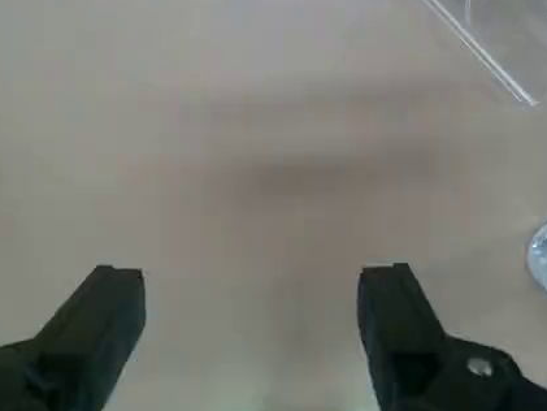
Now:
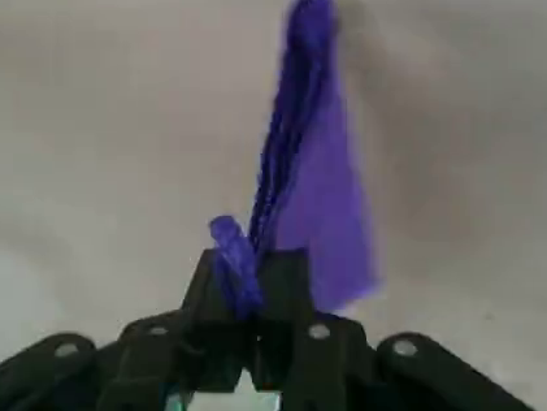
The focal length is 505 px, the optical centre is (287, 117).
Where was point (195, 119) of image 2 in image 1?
[88, 218]
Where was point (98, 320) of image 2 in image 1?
out of view
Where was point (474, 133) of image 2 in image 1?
[299, 170]
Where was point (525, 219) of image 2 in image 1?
[358, 225]
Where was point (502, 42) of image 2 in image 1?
[294, 101]
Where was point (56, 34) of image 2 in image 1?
out of view
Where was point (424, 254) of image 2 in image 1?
[297, 277]
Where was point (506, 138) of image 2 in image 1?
[322, 168]
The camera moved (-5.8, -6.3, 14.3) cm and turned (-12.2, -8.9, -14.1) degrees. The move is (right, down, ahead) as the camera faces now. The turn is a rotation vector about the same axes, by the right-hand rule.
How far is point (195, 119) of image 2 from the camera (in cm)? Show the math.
Match in image 1: (88, 218)
Lens distortion: small
With the camera's turn undone = (88, 218) rotated by (12.2, 8.9, 14.1) degrees = (171, 69)
Shift in y = 69 - 119 = -50 px
Pixels from centre = 69 - 117 = -48 px
Depth = (focal length * move down - pixels from centre * move ahead) / shift = (505 * (-6.3) - (-48) * 14.3) / (-50) = (-3181.5 - (-686.4)) / (-50) = -2495.1 / (-50) = 49.9 cm
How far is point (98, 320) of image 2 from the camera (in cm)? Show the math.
Match in image 1: out of view, so can't triangulate
Depth ~ 66.4 cm
